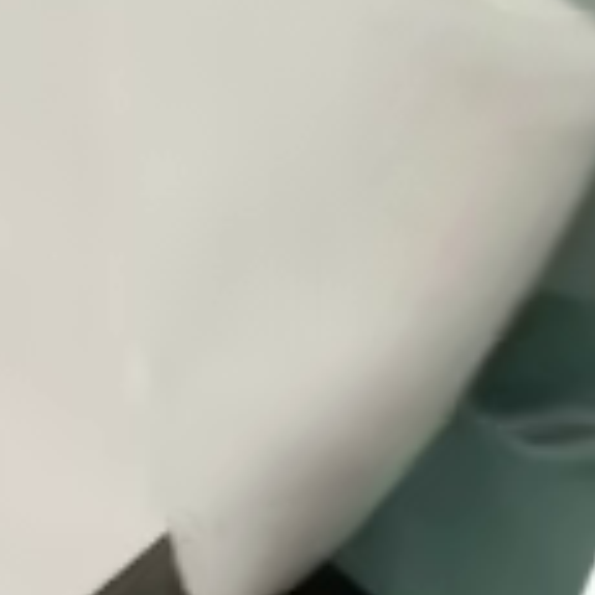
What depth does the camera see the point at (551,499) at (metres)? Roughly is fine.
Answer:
approx. 0.17m
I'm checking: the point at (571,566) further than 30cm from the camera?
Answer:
nope
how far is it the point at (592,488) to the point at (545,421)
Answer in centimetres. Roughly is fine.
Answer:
approx. 1cm
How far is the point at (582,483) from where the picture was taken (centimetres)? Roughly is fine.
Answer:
approx. 17cm
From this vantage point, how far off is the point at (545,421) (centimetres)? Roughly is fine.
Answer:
approx. 17cm
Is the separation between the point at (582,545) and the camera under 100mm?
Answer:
nope
